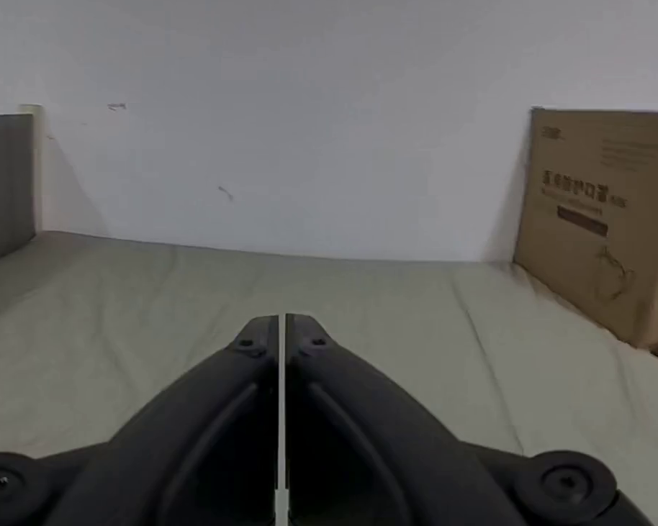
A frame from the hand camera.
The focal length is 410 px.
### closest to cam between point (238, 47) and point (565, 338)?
point (565, 338)

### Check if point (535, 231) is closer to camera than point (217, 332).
nope

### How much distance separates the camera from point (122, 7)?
34.5 inches

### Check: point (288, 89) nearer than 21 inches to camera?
nope

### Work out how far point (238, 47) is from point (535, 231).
40.6 inches

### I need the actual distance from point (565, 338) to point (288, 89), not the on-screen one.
36.3 inches

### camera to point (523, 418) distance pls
22.3 inches

